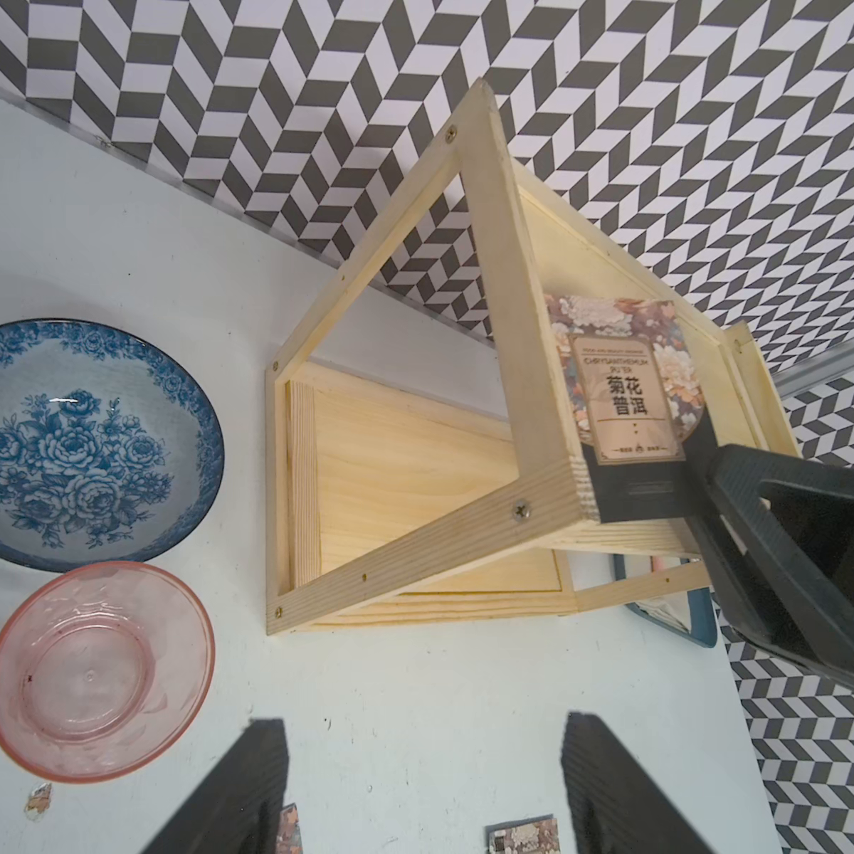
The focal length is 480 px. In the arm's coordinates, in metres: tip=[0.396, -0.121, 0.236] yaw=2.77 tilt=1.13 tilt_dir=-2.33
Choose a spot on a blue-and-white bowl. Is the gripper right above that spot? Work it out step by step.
Blue-and-white bowl: at (65, 443)
Spot straight below the gripper: (141, 744)
Gap right in the picture ≈ -0.075 m
Gap up in the picture ≈ 0.132 m
Picture right, in the arm's axes = (cos(yaw), sin(yaw)) = (cos(2.77), sin(2.77)) = (-0.932, 0.363)
Picture up, in the arm's axes = (-sin(yaw), cos(yaw)) = (-0.363, -0.932)
Move = gap right · picture right + gap up · picture up = -0.075 · (-0.932, 0.363) + 0.132 · (-0.363, -0.932) = (0.022, -0.150) m
New position = tip + move = (0.396, -0.121) + (0.022, -0.150) = (0.418, -0.271) m
Distance to move = √(0.022² + (-0.150)²) = 0.152 m
Lined up (within 0.02 m)? 0.152 ≥ 0.02, so no
